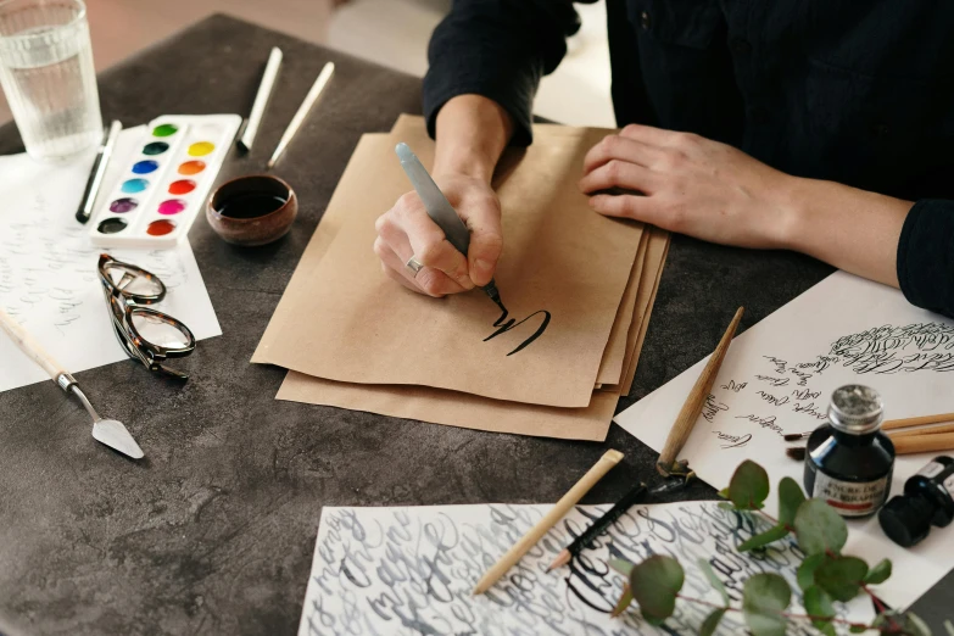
Which of the glass ink bottle near (x=851, y=453) or the watercolor paint palette is the shorter distance from the camera? Reply in plain English. The glass ink bottle is the nearer one.
If I'm looking through this camera, how far away is the eyeglasses? No need to be exact. Reply in plain English. I'd say 106 centimetres.
Roughly how long would you say the calligraphy pen near (x=440, y=210) is? No need to be exact. Reply in plain English. Somewhere around 14 centimetres.
Based on this photo, what's the distance between the eyeglasses near (x=140, y=319) and the wooden stick near (x=695, y=403)? No need to be exact. Reply in plain English. Just about 41 centimetres.
the watercolor paint palette how wide
No need to be exact. Reply in plain English. I'd estimate 7 centimetres.
What does the glass ink bottle near (x=851, y=453) measure across? No need to be exact. Reply in plain English. I'd say 5 centimetres.
Could you tell me the width of the wooden stick near (x=695, y=403)? No need to be exact. Reply in plain English. I'd put it at 1 centimetre.
Estimate the physical length of the glass ink bottle near (x=851, y=453) from the picture. No need to be exact. Reply in plain English. I'd put the glass ink bottle near (x=851, y=453) at 8 centimetres.
